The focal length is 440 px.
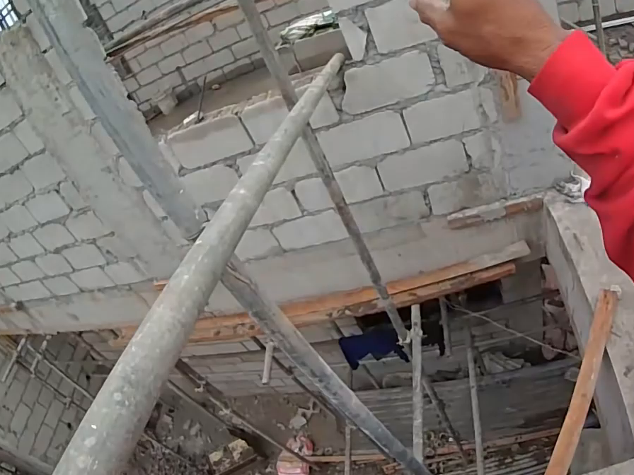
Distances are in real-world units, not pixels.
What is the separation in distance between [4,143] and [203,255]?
2385 mm

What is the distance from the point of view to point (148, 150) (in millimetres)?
542

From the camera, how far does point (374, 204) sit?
215.3cm

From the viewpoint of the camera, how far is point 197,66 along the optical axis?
5.269 metres

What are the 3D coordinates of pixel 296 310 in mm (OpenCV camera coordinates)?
(-128, 449, 2641)

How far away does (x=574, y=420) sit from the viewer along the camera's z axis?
119.9 cm

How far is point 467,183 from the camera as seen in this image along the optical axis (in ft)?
6.451

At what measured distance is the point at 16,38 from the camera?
1.616 m

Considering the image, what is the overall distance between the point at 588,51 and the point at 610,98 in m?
0.040

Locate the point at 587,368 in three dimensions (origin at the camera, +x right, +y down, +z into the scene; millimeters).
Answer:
(939, 496, 1274)

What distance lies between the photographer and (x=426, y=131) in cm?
177.3

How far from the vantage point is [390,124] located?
1775mm

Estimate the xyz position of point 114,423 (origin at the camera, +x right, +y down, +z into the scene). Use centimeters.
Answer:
(-15.7, 14.8, 28.9)

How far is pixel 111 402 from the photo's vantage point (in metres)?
0.300
